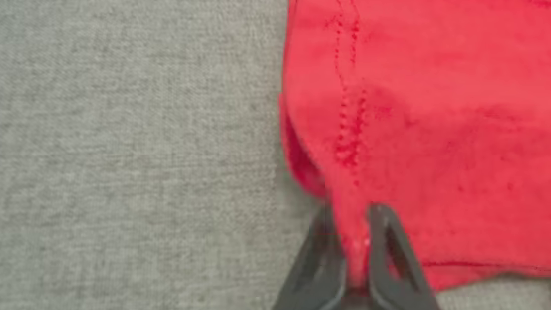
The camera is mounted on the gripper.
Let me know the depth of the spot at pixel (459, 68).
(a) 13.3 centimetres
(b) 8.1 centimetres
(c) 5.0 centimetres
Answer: (a)
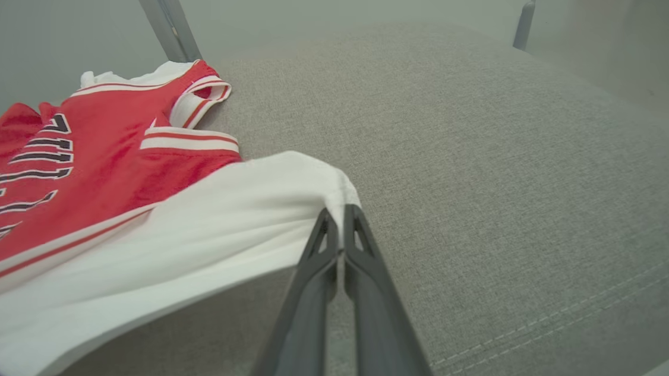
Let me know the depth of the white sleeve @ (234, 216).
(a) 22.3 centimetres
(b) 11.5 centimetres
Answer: (b)
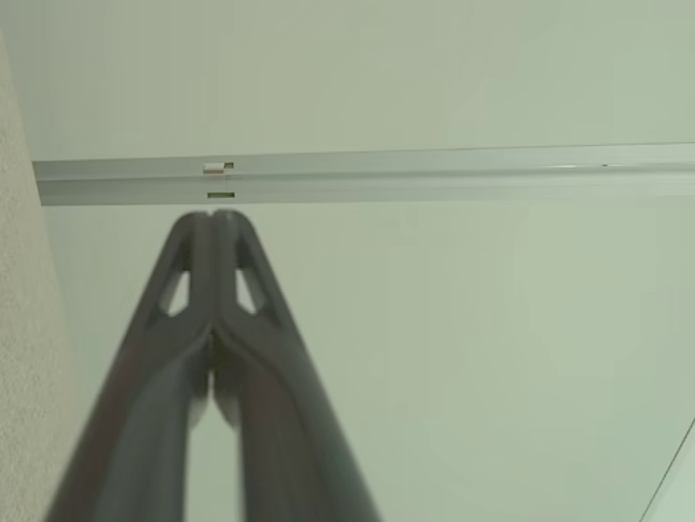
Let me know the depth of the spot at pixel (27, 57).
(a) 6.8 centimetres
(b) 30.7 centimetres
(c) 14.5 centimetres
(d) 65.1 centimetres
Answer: (d)
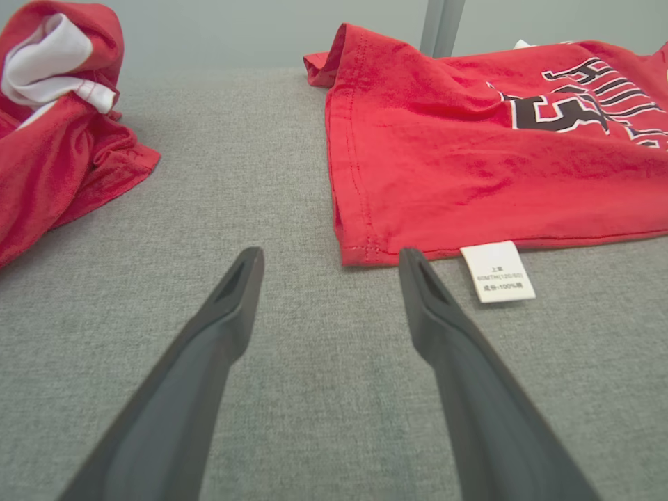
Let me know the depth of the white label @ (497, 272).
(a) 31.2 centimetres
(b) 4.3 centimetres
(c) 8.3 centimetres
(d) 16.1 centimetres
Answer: (d)
